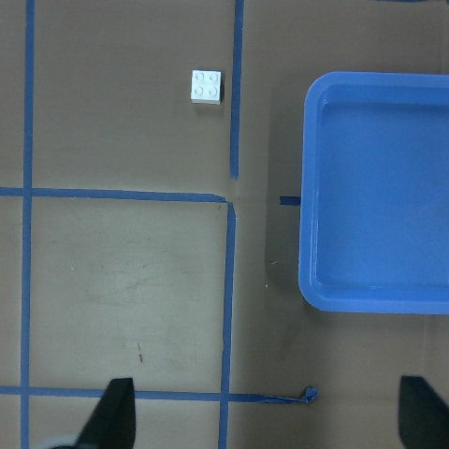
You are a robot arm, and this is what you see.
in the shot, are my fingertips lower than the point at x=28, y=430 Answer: No.
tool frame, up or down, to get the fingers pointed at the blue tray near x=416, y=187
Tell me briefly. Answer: Shift up.
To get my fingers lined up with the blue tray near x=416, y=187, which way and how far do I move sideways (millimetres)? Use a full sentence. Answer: For the fingers to line up with the blue tray near x=416, y=187, the hand should shift 202 millimetres right.
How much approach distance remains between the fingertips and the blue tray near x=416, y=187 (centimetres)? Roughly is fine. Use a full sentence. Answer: The approach depth from the fingertips to the blue tray near x=416, y=187 is about 36 centimetres.
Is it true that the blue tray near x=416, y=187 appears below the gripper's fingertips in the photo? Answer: No.
